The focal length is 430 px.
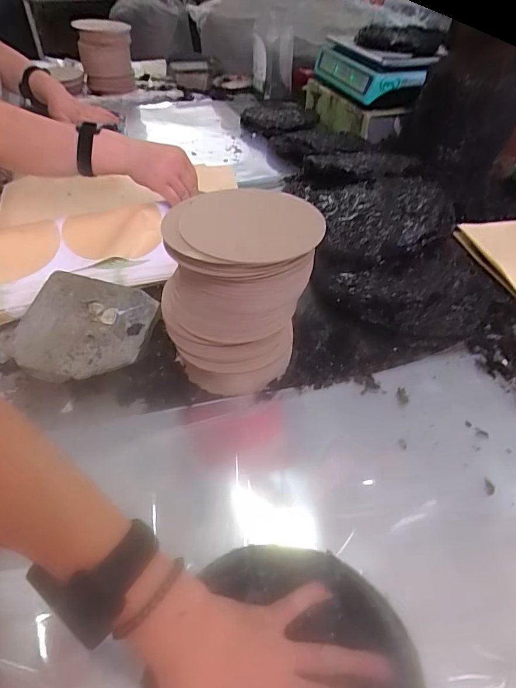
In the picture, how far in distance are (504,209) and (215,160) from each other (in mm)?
622

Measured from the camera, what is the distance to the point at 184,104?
1246mm

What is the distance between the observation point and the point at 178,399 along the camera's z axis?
513 millimetres

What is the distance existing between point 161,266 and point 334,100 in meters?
0.770

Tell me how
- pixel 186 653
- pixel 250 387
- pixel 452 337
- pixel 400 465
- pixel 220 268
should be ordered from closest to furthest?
pixel 186 653
pixel 220 268
pixel 400 465
pixel 250 387
pixel 452 337

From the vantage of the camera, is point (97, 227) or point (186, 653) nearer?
point (186, 653)

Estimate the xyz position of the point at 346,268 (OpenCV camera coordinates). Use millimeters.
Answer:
(124, -106, 610)

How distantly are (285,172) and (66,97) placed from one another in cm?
52.1

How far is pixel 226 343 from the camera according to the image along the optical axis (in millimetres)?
452

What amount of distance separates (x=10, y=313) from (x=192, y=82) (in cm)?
111.0

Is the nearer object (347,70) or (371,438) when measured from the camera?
(371,438)

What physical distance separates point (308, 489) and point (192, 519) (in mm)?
118

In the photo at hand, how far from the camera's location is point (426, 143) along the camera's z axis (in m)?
0.908

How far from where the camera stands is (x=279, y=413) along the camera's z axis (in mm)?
503

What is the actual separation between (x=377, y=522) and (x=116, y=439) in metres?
0.285

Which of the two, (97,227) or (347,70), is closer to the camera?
(97,227)

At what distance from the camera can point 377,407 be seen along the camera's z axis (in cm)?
51.1

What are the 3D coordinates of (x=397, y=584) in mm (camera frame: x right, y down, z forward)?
(125, 214, 386)

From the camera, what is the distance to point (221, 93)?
4.507 feet

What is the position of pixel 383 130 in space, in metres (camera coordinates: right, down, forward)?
(0.307, -0.523, 1.059)

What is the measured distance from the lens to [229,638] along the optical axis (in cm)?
28.3

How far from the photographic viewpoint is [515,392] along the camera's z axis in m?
0.535

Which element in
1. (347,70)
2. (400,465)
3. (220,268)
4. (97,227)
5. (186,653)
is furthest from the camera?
(347,70)
